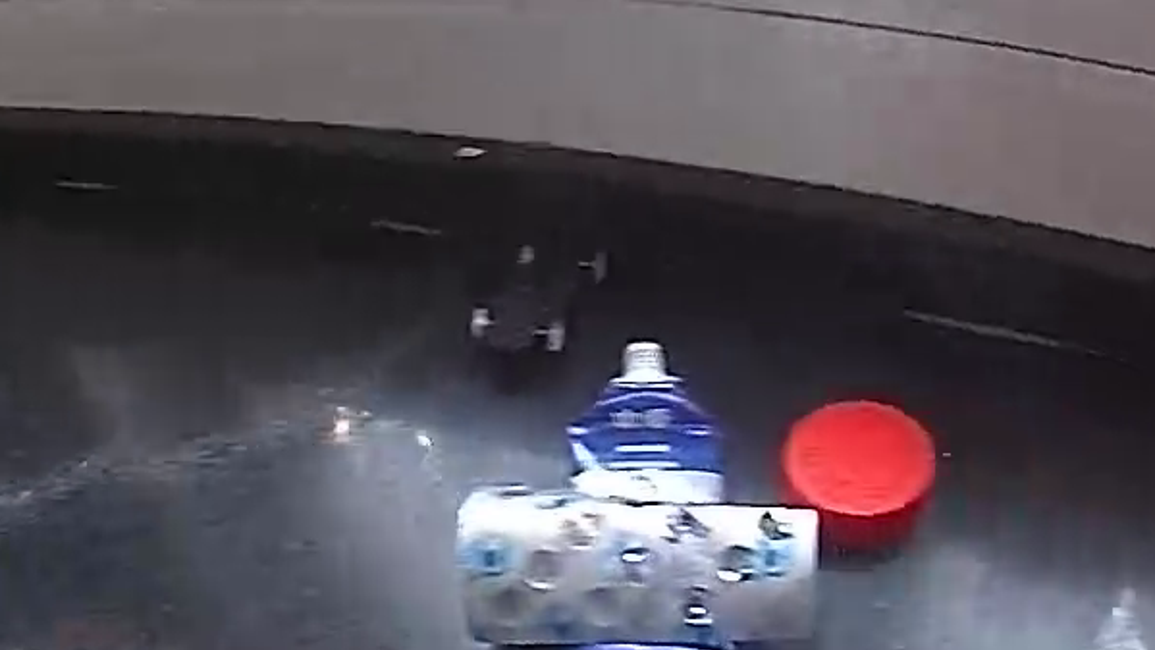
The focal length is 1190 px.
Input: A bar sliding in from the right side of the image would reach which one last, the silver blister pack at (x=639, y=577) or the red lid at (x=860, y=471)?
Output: The silver blister pack
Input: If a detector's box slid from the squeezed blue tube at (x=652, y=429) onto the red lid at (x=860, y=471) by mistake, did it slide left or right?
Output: Right
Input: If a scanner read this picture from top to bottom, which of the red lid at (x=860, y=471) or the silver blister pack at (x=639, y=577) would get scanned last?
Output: The silver blister pack
